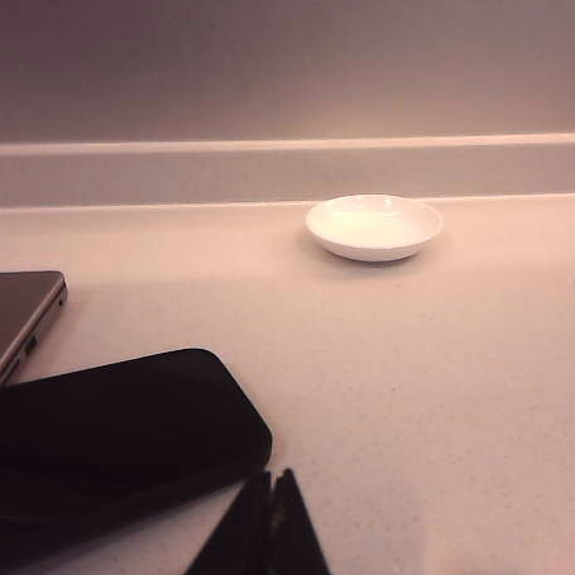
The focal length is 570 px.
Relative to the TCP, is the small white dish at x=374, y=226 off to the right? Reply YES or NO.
YES
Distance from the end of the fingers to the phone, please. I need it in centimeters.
~16.7 cm
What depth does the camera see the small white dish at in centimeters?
~45.5 cm
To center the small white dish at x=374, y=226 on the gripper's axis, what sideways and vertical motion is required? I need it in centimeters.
3.8 cm right / 12.7 cm down
